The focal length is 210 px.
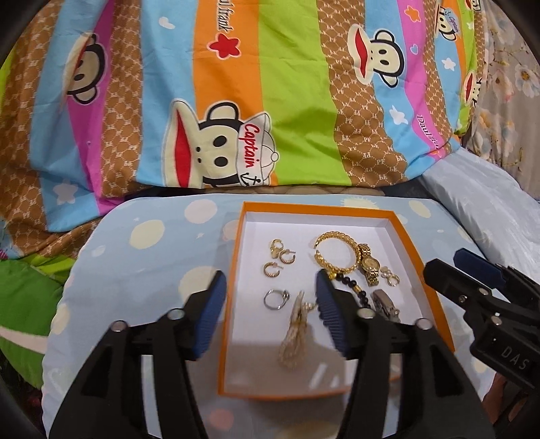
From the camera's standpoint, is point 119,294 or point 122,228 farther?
point 122,228

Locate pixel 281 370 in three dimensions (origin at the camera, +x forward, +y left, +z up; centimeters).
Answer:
(13.5, -1.0, -12.2)

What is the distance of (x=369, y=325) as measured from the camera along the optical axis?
0.215ft

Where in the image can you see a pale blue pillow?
(489,209)

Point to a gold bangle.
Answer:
(336, 252)

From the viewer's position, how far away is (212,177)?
0.342 meters

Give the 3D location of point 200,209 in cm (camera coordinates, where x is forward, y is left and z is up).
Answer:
(27.8, 9.7, 1.4)

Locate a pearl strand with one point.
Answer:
[295, 333]

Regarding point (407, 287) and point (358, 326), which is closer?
point (358, 326)

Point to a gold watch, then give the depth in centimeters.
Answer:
(368, 267), 20.5 centimeters

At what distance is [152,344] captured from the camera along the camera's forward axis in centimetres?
6.1

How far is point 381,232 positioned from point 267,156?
24.4cm

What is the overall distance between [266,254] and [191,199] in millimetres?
148

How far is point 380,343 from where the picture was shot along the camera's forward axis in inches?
2.20

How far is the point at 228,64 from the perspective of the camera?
0.998 feet

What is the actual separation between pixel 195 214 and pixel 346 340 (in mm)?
248

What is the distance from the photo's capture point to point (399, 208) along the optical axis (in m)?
0.309

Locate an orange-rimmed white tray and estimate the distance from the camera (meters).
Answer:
(236, 270), 0.191 meters

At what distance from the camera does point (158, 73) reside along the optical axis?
0.264 m

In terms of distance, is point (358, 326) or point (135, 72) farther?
point (135, 72)

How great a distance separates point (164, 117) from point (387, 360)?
1.365ft

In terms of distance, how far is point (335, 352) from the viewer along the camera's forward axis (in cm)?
14.6

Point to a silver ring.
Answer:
(276, 299)
